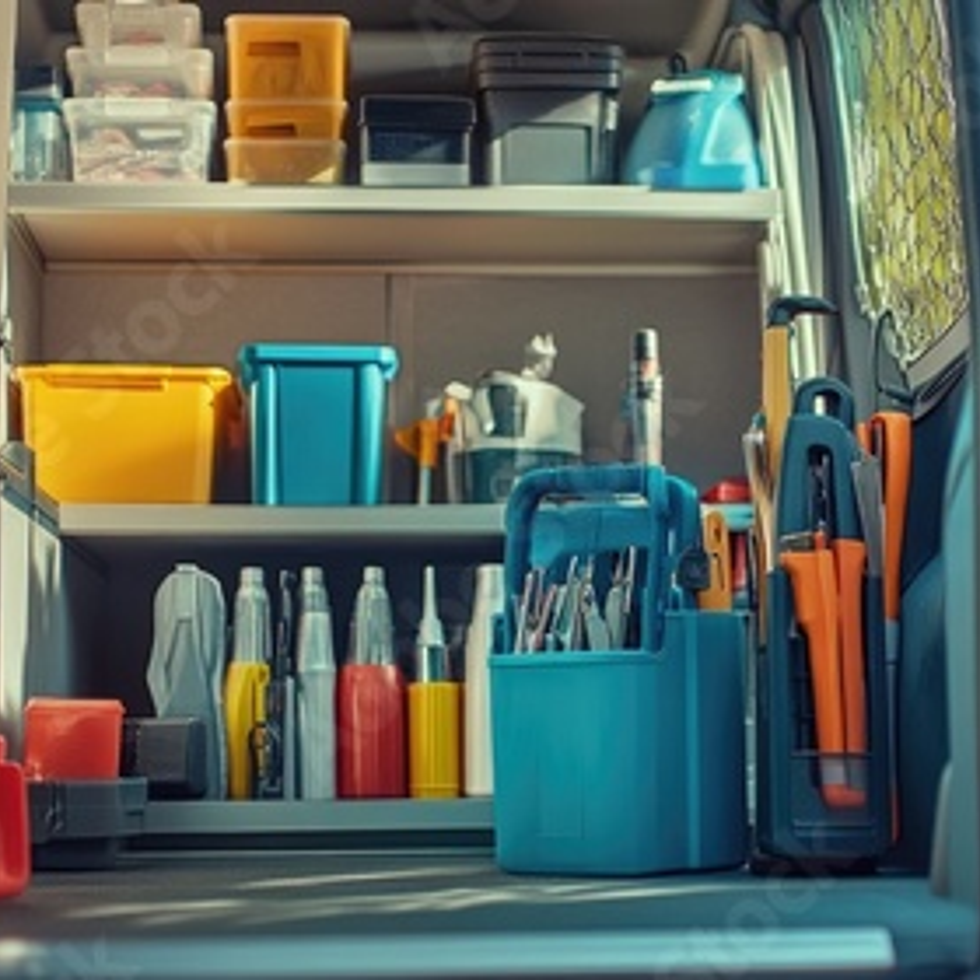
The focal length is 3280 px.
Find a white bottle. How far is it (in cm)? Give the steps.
Pixel: (316, 687)
Opposite edges: (313, 568), (320, 796)
Size in the image = sqrt((320 - 313)^2 + (796 - 568)^2) = 228 px
Real size: about 24.5 cm
Distance from the camera = focal length * real size / size in the image = 3280 * 24.5 / 228 = 352.5 cm
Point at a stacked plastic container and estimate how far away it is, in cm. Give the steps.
Pixel: (285, 99)
Opposite edges: (285, 183), (288, 15)
Size in the image = sqrt((288 - 285)^2 + (183 - 15)^2) = 168 px
Real size: about 19.0 cm
Distance from the camera = focal length * real size / size in the image = 3280 * 19.0 / 168 = 371.0 cm
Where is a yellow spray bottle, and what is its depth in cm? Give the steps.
Pixel: (435, 708)
Opposite edges: (428, 568), (435, 796)
Size in the image = sqrt((435 - 428)^2 + (796 - 568)^2) = 228 px
Real size: about 24.5 cm
Distance from the camera = focal length * real size / size in the image = 3280 * 24.5 / 228 = 352.5 cm
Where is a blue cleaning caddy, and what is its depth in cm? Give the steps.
Pixel: (617, 705)
Opposite edges: (603, 467), (628, 873)
Size in the image = sqrt((628 - 603)^2 + (873 - 467)^2) = 407 px
Real size: about 33.5 cm
Distance from the camera = focal length * real size / size in the image = 3280 * 33.5 / 407 = 270.0 cm
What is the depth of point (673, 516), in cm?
281.2
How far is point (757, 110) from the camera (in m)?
3.670
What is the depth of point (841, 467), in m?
2.715
